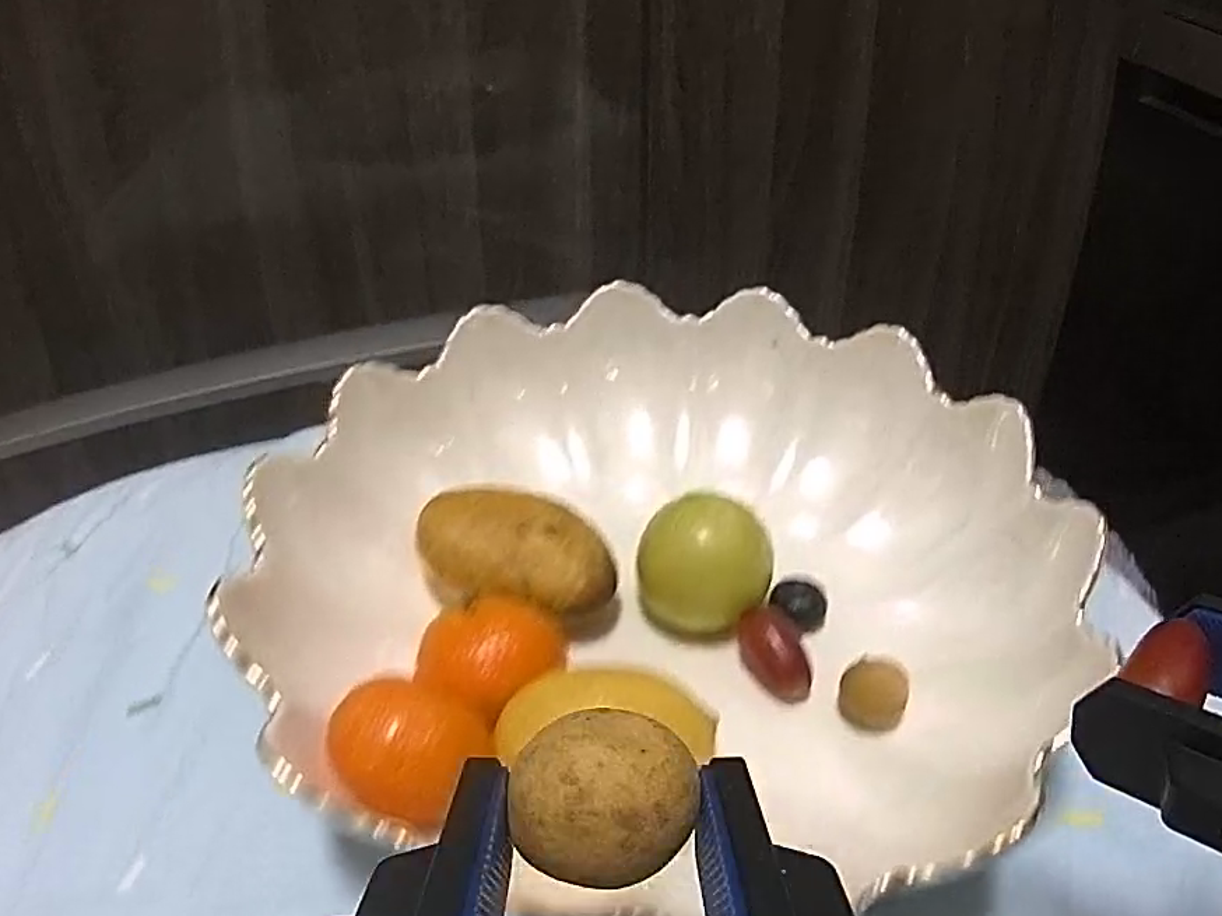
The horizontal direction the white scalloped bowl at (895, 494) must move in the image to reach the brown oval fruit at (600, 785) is left.
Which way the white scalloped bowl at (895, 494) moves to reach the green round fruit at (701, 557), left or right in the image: left.
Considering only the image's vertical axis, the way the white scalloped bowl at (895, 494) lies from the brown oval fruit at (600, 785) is up.
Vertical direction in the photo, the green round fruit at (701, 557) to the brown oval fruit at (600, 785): down.
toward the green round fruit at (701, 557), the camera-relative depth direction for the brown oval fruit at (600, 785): farther
